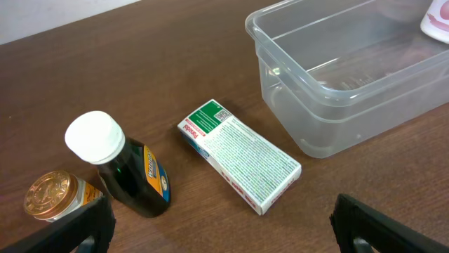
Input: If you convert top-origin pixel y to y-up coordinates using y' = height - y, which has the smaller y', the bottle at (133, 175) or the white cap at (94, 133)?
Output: the bottle
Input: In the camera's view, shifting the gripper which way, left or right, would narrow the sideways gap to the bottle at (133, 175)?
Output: left
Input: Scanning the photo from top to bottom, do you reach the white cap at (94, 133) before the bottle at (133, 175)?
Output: yes
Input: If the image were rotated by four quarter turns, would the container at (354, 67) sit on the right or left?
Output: right
